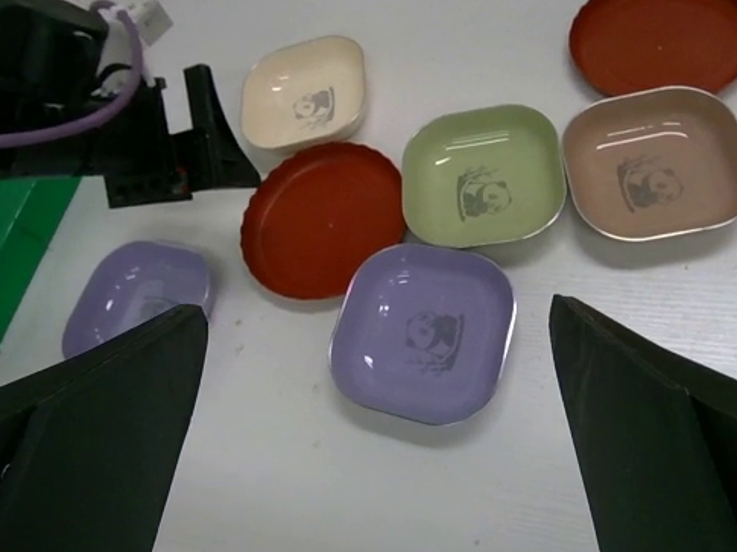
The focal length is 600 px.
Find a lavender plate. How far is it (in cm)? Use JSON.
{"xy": [423, 329], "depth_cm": 51.5}
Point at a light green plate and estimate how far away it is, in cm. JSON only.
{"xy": [480, 169], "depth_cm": 57.5}
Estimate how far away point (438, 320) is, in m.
0.52
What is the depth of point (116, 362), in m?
0.10
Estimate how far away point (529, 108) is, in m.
0.56
